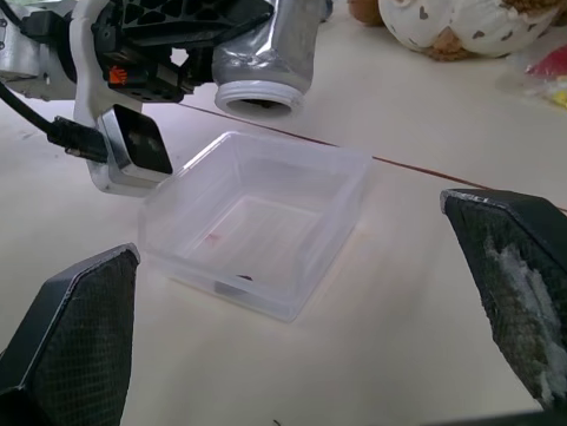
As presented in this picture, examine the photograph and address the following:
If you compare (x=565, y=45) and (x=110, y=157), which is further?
(x=565, y=45)

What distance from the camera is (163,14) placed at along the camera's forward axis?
209 mm

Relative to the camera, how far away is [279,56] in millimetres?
209

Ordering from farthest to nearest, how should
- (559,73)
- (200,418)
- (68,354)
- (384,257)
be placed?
(559,73), (384,257), (200,418), (68,354)

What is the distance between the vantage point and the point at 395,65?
51.2 cm

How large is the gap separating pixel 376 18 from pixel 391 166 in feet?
0.88

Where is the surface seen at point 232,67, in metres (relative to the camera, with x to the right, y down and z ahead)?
(-0.023, -0.066, 0.212)

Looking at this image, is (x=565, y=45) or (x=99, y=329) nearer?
(x=99, y=329)

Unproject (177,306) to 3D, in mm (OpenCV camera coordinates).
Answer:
(-52, 46, 224)

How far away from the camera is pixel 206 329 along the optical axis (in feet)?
0.70

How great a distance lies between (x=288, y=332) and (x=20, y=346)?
0.16 metres

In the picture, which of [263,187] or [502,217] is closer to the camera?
[502,217]

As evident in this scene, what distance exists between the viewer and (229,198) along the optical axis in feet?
0.97

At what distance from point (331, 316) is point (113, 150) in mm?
138

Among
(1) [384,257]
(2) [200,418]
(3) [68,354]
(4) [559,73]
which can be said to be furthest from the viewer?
(4) [559,73]

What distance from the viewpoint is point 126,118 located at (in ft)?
0.80

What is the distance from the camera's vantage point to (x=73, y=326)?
6.8 cm

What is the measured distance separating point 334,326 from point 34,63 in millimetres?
219

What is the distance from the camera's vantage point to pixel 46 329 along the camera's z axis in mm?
63

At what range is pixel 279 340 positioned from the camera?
21.0cm

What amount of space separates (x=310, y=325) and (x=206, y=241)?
78 millimetres

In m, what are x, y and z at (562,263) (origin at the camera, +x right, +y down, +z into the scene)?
(0.037, 0.007, 0.065)

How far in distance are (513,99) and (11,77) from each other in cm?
41.4
